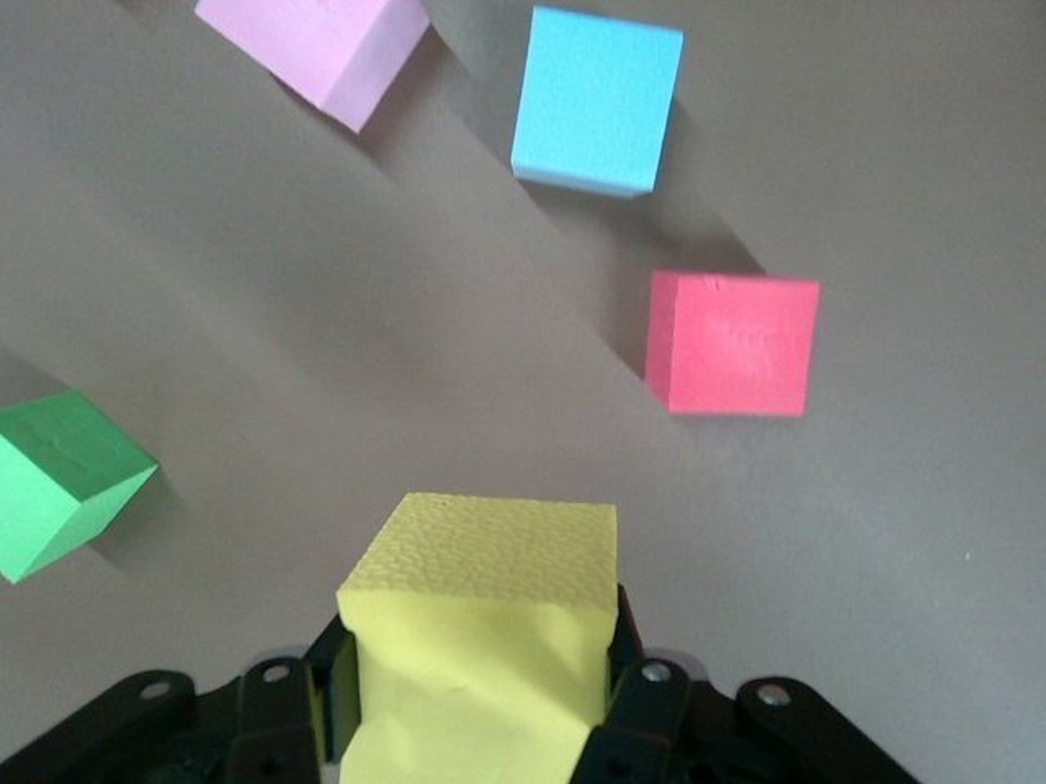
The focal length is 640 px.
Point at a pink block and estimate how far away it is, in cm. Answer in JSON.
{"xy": [731, 338], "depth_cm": 27.5}
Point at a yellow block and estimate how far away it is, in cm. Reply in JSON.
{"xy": [478, 605], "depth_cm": 12.6}
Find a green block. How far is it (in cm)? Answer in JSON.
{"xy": [71, 469], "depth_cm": 30.9}
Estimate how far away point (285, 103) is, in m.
0.310
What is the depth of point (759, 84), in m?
0.305
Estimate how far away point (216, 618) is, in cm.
38.0
